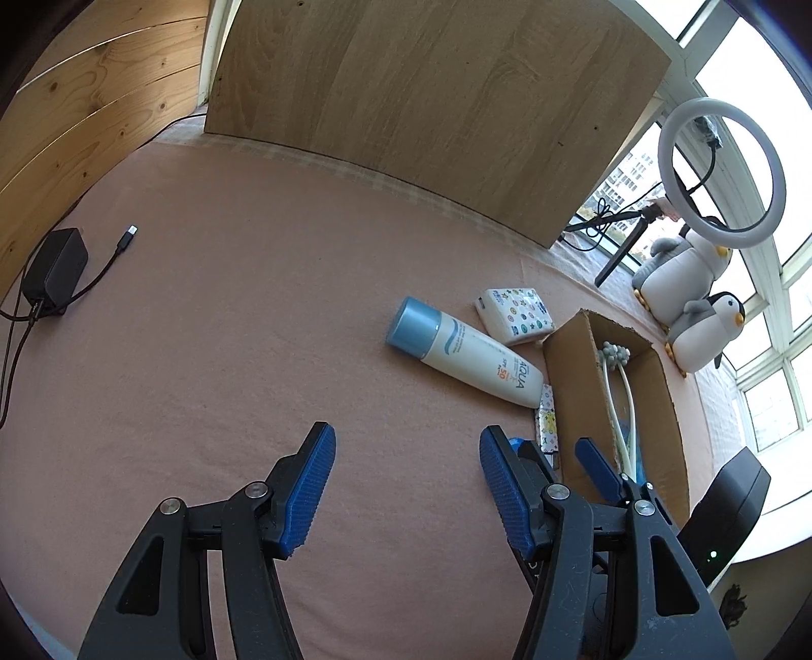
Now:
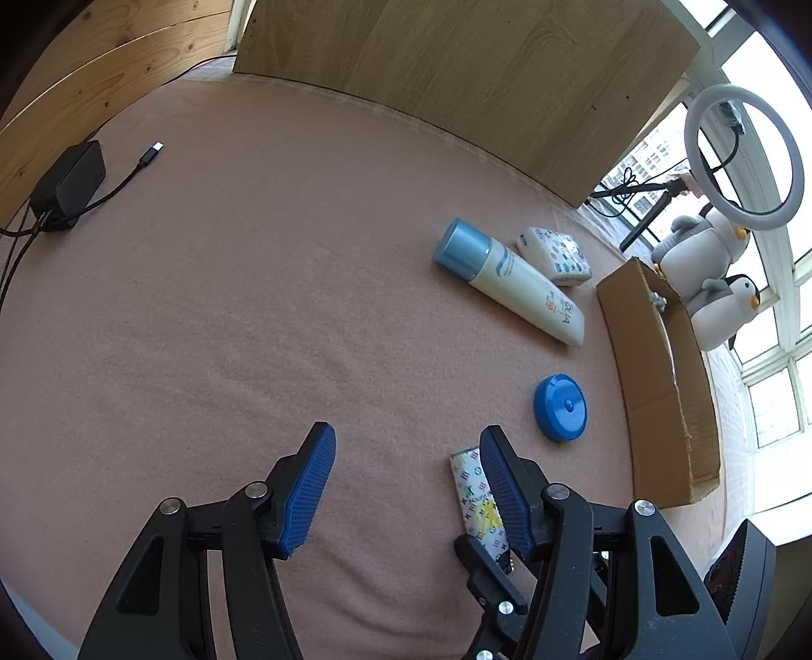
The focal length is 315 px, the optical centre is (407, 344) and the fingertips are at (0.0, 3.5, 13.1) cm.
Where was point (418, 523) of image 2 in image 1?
[366, 577]
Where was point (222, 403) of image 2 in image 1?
[204, 484]
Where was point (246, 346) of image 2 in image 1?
[220, 436]
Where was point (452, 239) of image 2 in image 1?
[402, 320]
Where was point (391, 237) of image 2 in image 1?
[346, 320]
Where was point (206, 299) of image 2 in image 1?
[184, 393]
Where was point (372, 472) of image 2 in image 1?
[327, 537]
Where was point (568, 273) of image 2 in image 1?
[526, 334]
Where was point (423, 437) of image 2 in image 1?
[373, 507]
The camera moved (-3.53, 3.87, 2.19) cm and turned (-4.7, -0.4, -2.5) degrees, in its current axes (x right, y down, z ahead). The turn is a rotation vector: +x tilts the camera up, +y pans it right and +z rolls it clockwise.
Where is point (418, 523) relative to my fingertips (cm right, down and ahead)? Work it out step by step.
Same point in image 1: (366, 577)
Lens distortion: too large to triangulate
Depth by eye ≈ 15.3 cm
Right of the camera ≈ 0.6 cm
Down from the camera ≈ 9.8 cm
From the fingertips = (right, down, depth) - fingertips = (0.6, 9.8, 15.3) - (0.0, 3.5, 13.1) = (0.6, 6.3, 2.2) cm
Between the fingers? no
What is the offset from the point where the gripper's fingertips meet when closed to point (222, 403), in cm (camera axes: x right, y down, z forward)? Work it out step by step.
Same point in image 1: (204, 484)
Lens distortion: too large to triangulate
Depth by eye ≈ 14.0 cm
Right of the camera ≈ -9.5 cm
Down from the camera ≈ 3.0 cm
From the fingertips = (right, down, depth) - fingertips = (-9.5, 3.0, 14.0) - (0.0, 3.5, 13.1) = (-9.5, -0.5, 0.9) cm
Between the fingers? no
